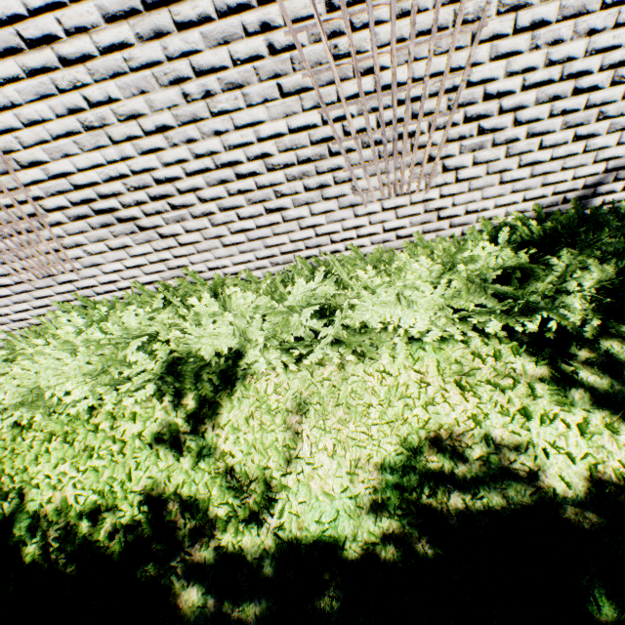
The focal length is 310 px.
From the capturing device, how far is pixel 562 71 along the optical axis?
216cm

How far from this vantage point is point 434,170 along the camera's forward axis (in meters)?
2.58

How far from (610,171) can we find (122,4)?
383 centimetres

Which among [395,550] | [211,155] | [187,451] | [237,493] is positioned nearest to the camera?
[211,155]

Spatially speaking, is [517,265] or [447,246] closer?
[517,265]

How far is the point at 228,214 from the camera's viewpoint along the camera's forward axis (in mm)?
2771

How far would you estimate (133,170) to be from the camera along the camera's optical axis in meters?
2.45

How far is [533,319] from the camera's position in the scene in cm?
265

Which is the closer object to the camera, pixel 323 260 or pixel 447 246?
pixel 447 246

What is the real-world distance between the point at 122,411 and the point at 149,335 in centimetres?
102

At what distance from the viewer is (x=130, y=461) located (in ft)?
10.8

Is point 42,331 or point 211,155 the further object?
point 42,331

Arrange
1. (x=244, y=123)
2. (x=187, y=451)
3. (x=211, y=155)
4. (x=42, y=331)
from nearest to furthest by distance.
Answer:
(x=244, y=123) < (x=211, y=155) < (x=187, y=451) < (x=42, y=331)

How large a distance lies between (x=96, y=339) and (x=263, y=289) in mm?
1701

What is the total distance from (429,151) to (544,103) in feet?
2.76

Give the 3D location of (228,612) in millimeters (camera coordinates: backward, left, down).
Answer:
(-2703, 731, 2598)

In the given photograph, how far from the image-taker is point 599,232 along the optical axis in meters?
2.52

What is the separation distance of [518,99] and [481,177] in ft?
1.86

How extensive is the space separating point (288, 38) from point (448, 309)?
2292mm

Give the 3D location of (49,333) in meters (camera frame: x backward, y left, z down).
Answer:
(-3.29, 2.77, 0.22)

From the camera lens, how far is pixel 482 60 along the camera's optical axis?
82.0 inches

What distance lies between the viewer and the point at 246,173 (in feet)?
8.27

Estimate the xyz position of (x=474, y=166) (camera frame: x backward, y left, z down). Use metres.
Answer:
(-2.61, -1.35, -1.22)
